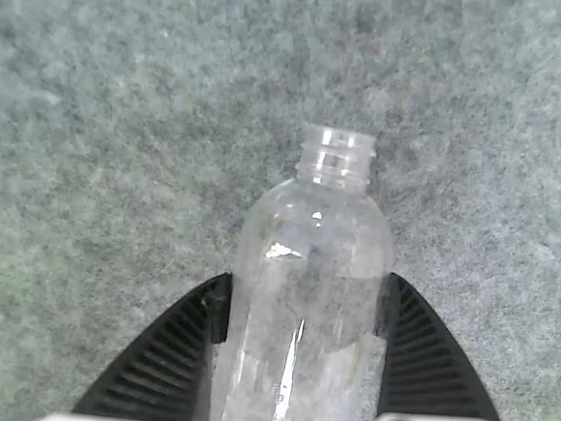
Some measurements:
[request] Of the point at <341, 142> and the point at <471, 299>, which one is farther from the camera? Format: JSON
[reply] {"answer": "point at <471, 299>"}
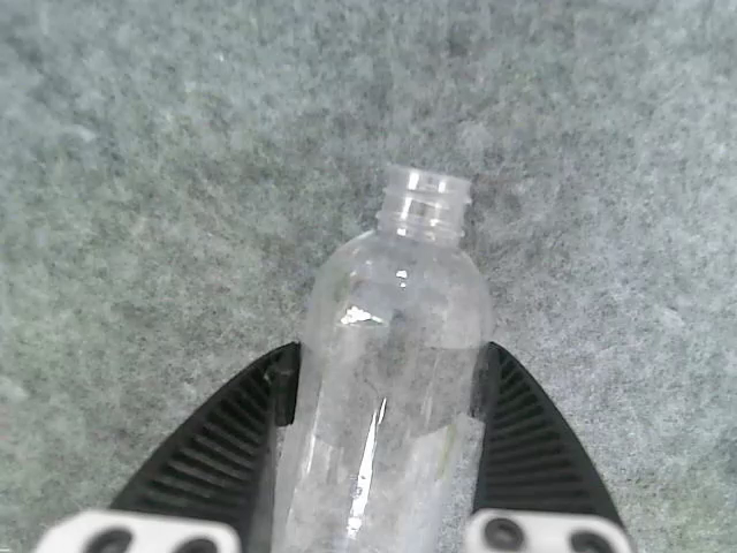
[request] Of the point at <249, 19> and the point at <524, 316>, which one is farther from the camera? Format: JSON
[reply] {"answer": "point at <524, 316>"}
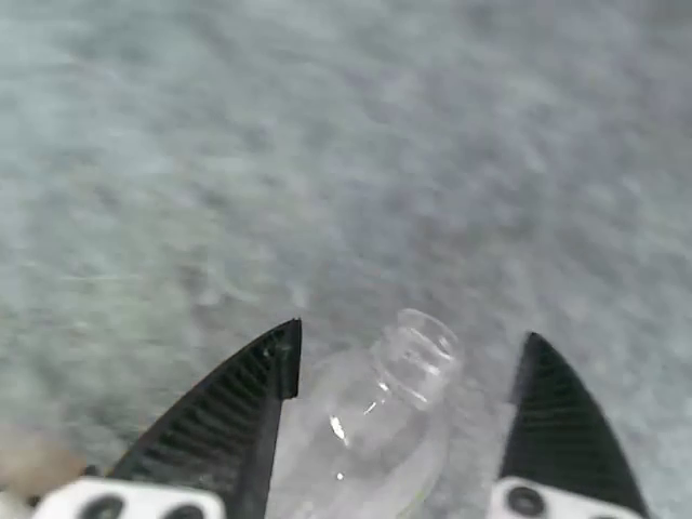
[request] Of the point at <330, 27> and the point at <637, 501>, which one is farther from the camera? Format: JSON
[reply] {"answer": "point at <330, 27>"}
